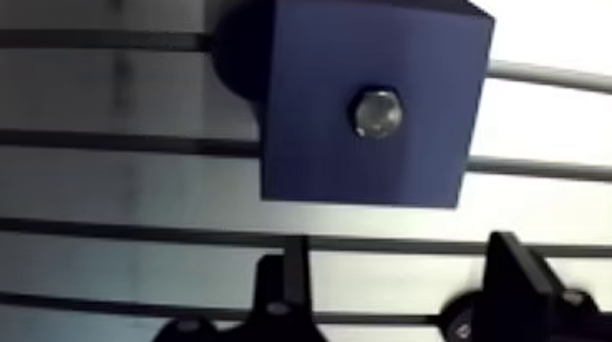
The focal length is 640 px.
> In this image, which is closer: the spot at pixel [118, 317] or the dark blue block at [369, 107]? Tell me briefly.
The dark blue block at [369, 107] is closest.
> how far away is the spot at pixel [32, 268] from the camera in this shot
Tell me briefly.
It's roughly 12.5 inches from the lens.
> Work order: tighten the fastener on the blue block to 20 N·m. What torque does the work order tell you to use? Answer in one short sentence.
The work order says to use 20 N·m.
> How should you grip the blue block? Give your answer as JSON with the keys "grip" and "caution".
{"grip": "close the fingers on two opposite flat sides", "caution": "avoid catching the fingers on the bars behind it"}
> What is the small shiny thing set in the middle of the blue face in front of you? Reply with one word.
Bolt
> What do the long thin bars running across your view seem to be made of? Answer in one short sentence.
The long thin bars seem to be made of metal.
